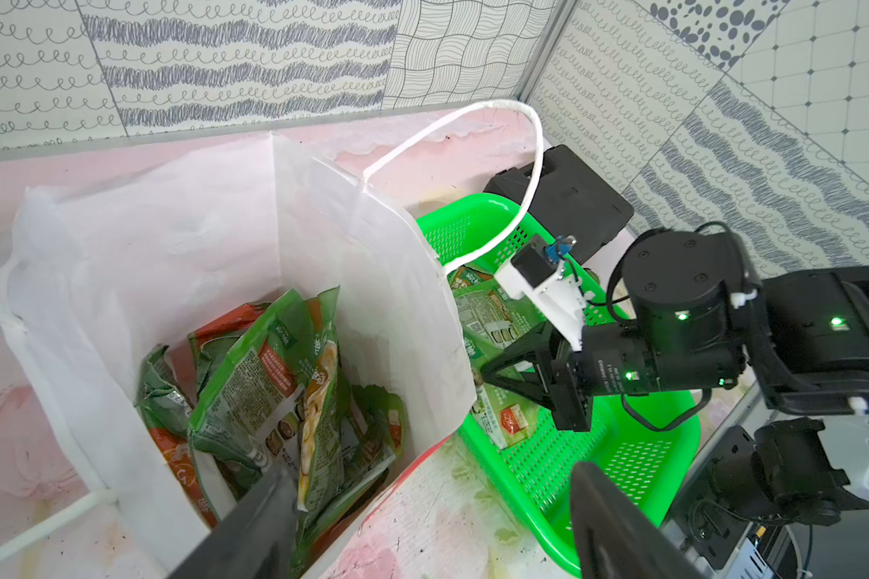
To line the gripper up with the bag seen at 183,219, it should move 15.6 cm to the left and 1.0 cm up.
